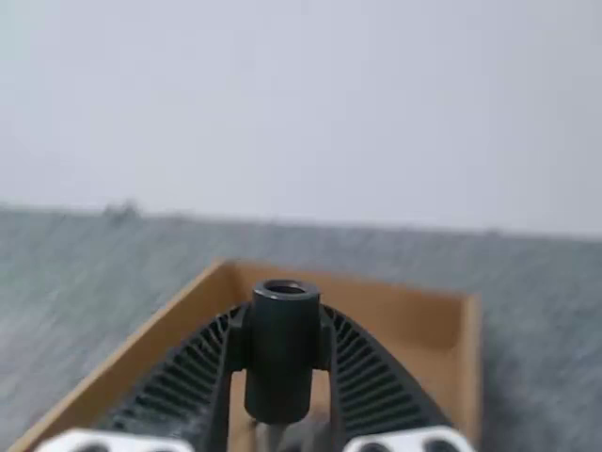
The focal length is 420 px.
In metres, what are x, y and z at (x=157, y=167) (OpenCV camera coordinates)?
(-0.147, -0.057, 0.408)

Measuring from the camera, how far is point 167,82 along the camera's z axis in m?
0.361

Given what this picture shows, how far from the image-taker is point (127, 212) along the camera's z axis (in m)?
0.448

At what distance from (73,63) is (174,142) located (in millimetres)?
111

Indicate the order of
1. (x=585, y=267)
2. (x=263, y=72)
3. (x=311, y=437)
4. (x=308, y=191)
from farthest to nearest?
(x=308, y=191)
(x=263, y=72)
(x=585, y=267)
(x=311, y=437)

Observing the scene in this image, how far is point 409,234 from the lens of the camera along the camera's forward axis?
34.9 cm

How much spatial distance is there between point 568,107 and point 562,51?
0.037 metres

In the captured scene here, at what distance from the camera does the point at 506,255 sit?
1.006 ft

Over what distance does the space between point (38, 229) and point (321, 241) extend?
30.1 centimetres

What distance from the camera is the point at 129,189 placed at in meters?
0.433

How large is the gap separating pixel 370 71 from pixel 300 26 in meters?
0.060

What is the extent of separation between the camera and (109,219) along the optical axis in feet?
1.448

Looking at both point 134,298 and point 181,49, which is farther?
point 181,49

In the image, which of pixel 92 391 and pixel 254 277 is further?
pixel 254 277

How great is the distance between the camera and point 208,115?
364 mm

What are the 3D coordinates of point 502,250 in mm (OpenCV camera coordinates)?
(142, 18, 314)

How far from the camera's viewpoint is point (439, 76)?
0.297 metres

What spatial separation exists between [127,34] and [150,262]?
189 mm

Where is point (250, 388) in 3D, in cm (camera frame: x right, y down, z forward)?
(-1.6, 4.4, 11.6)

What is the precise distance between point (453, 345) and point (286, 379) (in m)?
0.139

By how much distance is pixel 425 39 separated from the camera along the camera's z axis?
289 millimetres

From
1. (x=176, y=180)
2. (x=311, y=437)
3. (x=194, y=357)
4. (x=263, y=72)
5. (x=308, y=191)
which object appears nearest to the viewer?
(x=194, y=357)

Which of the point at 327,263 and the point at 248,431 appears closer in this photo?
the point at 248,431
